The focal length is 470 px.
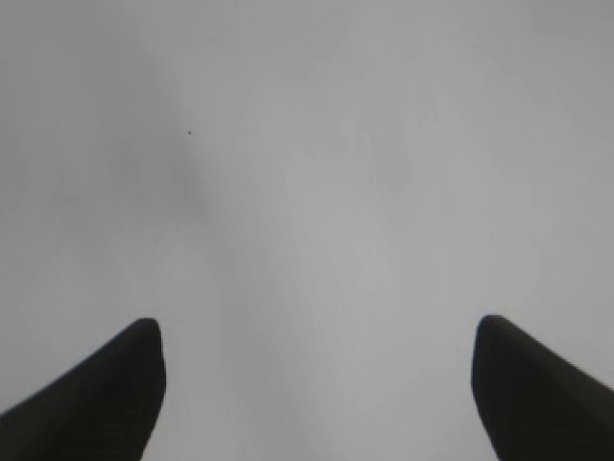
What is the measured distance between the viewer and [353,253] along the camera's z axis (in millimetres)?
281

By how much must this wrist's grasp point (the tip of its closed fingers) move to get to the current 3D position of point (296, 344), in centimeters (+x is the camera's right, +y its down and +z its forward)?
(-0.9, 4.6, 17.6)

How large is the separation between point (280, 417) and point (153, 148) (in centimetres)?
18.7

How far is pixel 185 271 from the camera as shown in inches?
11.57

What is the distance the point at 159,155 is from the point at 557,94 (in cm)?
22.4

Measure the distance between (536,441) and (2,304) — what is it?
329 mm

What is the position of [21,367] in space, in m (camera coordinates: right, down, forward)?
(-0.192, 0.102, 0.320)

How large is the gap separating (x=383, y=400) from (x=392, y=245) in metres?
0.100

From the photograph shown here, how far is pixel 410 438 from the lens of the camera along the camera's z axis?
30.1cm

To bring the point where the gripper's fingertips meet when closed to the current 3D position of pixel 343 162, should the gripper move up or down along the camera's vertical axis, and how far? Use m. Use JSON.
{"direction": "up", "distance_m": 0.065}

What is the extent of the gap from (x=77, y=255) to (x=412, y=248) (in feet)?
0.681

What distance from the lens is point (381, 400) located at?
0.976 feet

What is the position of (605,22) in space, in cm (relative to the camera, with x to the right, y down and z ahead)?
(15.3, -9.8, 24.3)

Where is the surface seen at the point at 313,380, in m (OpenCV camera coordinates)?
(0.004, 0.105, 0.300)

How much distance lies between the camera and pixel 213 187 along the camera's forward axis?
0.282m

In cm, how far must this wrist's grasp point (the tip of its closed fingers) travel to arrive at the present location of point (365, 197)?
16.3

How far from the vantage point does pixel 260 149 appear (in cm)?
27.4

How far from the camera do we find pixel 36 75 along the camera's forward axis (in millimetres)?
279

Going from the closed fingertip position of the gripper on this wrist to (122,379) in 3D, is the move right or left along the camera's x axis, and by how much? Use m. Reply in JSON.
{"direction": "left", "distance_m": 0.040}

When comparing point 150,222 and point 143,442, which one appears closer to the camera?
point 143,442

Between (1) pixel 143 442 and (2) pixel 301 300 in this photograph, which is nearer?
(1) pixel 143 442

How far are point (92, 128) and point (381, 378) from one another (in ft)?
0.760

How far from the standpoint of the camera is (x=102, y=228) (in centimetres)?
29.4

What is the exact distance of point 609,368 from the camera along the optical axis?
0.914ft

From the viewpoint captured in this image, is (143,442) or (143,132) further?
(143,132)
